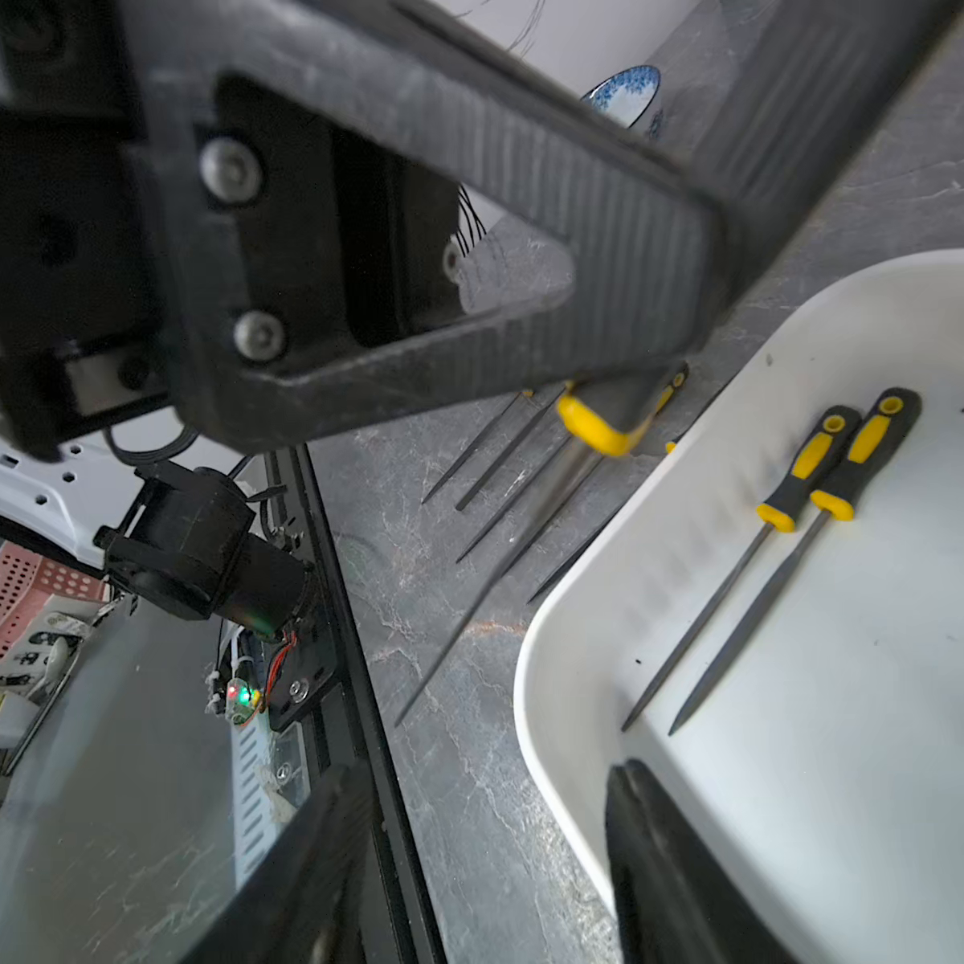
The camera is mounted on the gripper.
Q: I need to know whether the black-and-yellow handle located at (895, 413) is less than 0.1 m from the hand's fingertips.
A. No
B. Yes
A: A
